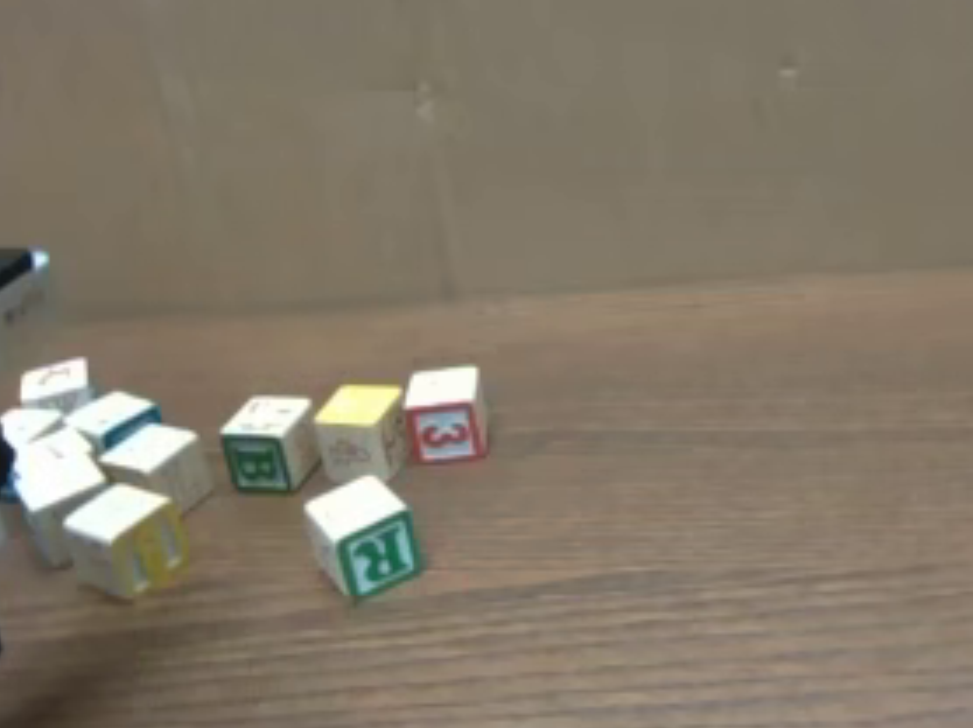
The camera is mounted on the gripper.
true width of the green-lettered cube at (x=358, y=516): 3.6 centimeters
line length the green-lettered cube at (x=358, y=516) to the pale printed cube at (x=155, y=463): 10.9 centimeters
